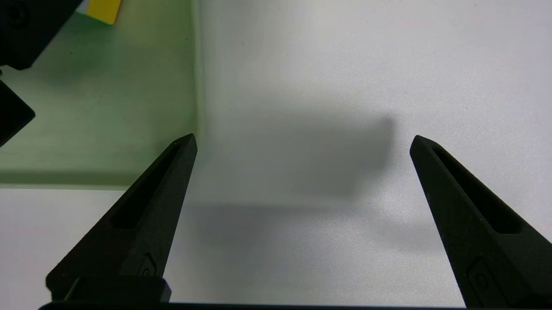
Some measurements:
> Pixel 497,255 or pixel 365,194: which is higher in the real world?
pixel 497,255
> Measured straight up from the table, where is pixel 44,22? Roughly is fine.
7 centimetres
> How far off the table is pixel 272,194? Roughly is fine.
0 centimetres
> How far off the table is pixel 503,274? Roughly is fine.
9 centimetres
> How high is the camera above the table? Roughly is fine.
15 centimetres
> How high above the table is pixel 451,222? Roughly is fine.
6 centimetres
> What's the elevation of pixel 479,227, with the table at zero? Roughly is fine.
8 centimetres
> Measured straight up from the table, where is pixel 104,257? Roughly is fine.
10 centimetres
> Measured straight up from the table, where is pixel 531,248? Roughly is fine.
8 centimetres
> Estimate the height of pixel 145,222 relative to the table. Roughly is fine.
8 centimetres
